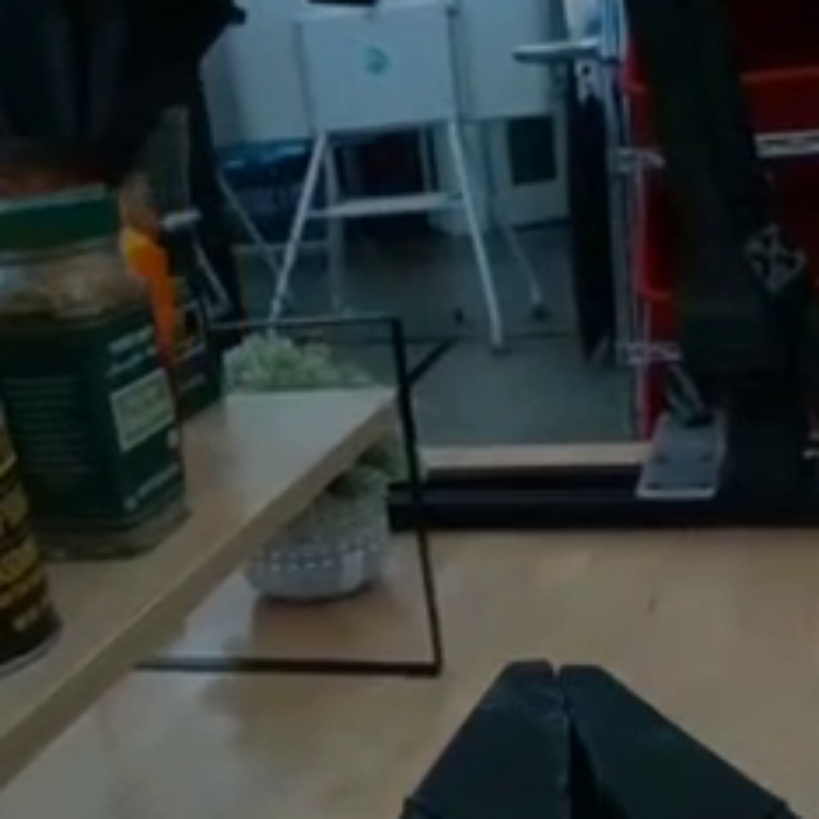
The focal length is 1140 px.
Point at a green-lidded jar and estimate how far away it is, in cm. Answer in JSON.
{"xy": [61, 292], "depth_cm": 31.8}
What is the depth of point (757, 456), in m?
0.72
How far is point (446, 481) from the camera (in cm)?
80.2
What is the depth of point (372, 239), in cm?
445.0
